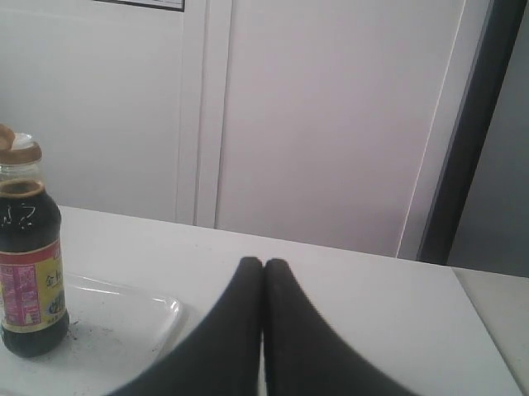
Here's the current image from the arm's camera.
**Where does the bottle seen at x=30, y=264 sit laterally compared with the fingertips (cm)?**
left 22.2

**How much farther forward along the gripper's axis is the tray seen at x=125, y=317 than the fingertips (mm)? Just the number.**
318

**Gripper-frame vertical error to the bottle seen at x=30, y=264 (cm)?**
down 14.3

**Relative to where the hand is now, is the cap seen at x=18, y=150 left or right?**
left

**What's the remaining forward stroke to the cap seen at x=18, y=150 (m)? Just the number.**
0.257

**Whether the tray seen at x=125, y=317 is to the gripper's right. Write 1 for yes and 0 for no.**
0

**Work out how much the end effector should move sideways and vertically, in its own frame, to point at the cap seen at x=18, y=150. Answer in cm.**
left 21.7, then down 3.1

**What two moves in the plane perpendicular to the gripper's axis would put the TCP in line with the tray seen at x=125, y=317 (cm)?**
left 16.7, then down 26.3

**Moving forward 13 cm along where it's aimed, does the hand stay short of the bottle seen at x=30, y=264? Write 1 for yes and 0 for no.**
1

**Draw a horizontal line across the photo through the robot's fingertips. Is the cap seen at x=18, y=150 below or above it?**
above

